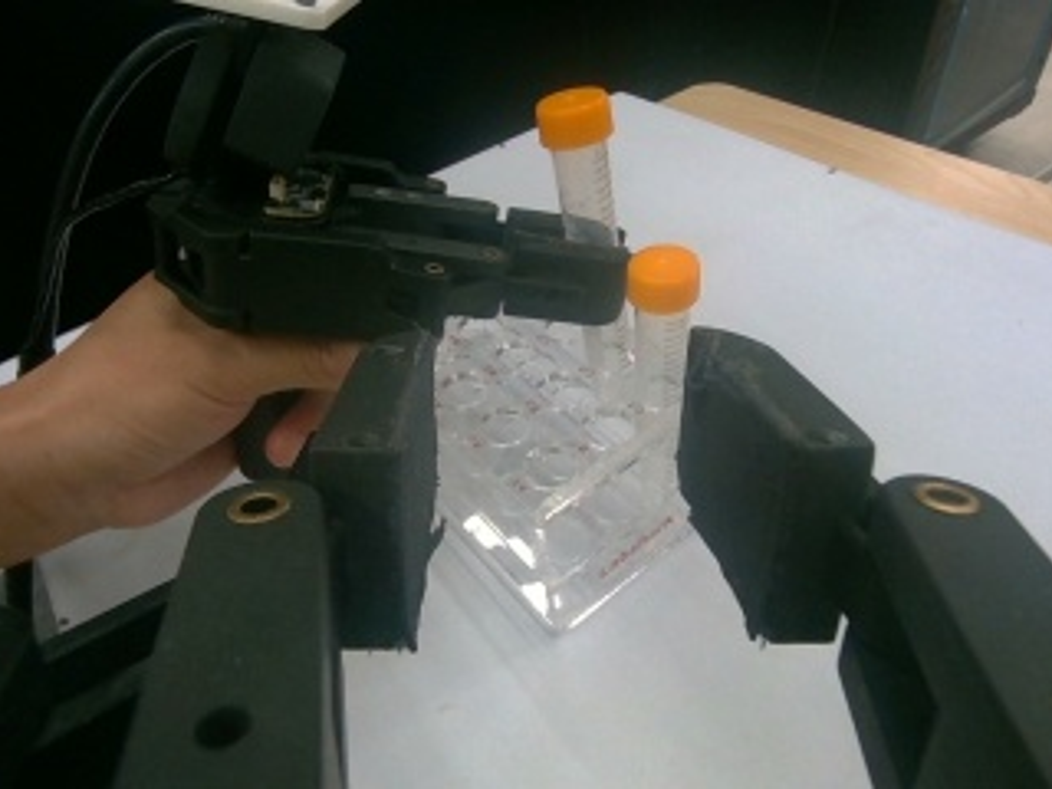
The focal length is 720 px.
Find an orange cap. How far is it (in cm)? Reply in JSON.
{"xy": [573, 110], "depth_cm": 20.4}
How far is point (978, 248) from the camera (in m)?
0.388
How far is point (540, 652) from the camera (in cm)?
25.2
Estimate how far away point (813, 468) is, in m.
0.074
